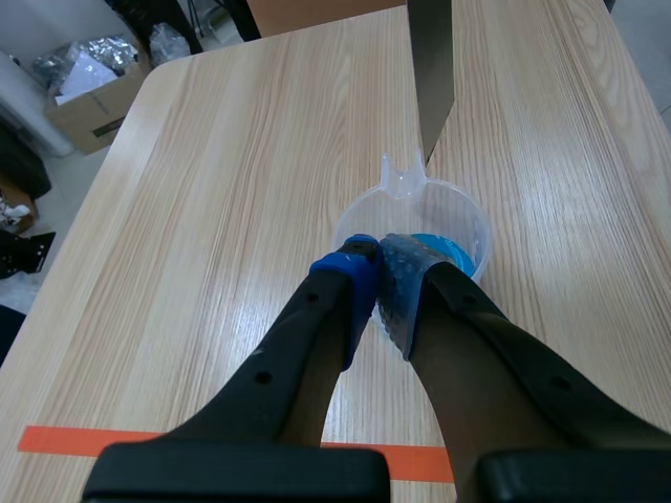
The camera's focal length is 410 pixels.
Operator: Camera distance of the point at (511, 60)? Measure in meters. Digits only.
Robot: 0.431
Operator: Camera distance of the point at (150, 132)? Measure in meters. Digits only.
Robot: 0.544
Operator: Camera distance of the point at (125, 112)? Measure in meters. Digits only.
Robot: 1.945
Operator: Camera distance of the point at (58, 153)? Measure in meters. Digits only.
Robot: 2.070
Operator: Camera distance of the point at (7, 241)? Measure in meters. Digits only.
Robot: 1.590
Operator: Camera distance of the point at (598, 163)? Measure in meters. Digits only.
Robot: 0.336
